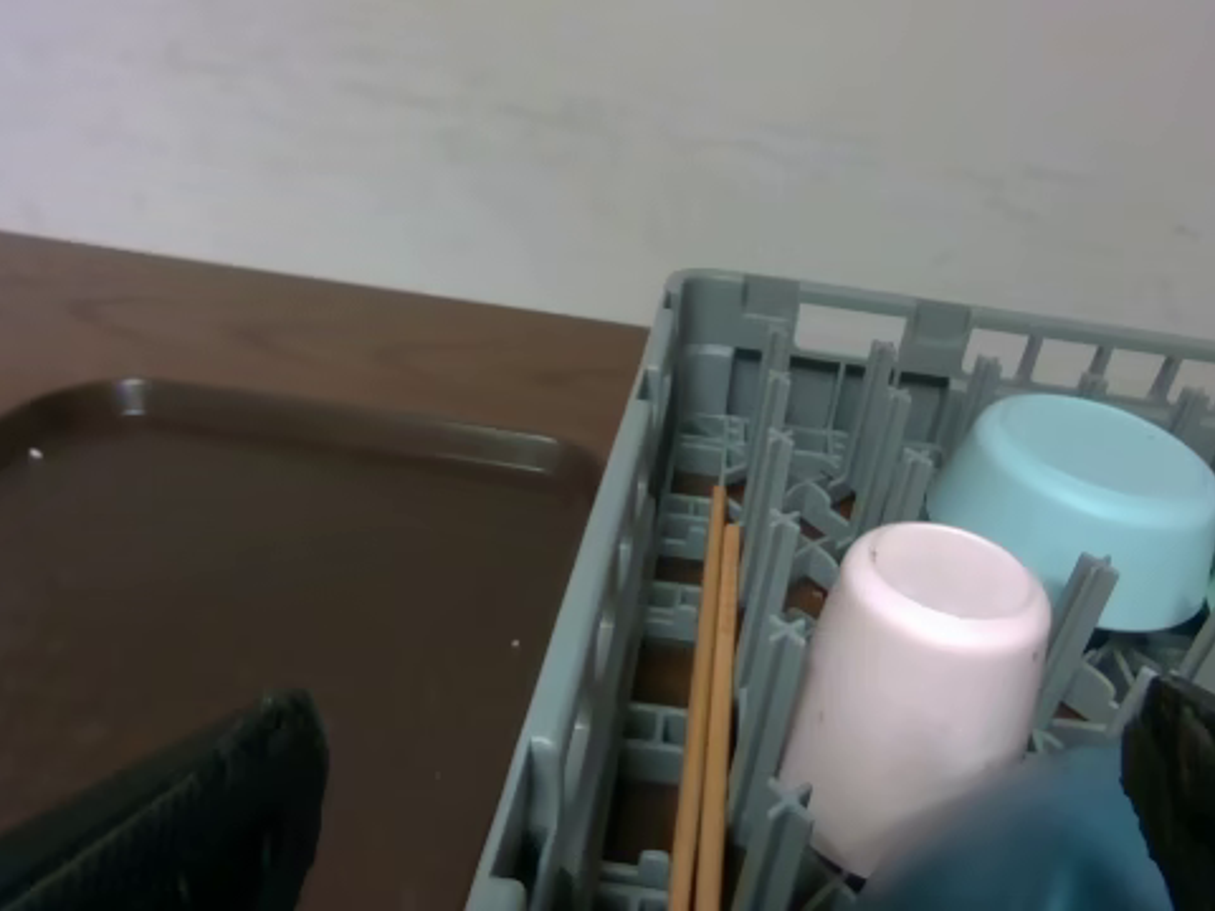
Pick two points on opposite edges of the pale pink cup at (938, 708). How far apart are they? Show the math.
Actual size ≈ 6.0 cm
Endpoints: (805, 677), (1029, 730)
Apparent size = √((1029 − 805)² + (730 − 677)²) = 230 px
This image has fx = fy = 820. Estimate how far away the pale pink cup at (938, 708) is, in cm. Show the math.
Depth = focal length × actual size / apparent size = 820 × 6.0 / 230 = 21.4 cm
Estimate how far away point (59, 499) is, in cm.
36.8
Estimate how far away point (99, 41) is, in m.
0.556
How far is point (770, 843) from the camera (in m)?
0.185
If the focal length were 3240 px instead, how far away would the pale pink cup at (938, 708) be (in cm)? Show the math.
Depth = focal length × actual size / apparent size = 3240 × 6.0 / 230 = 84.5 cm
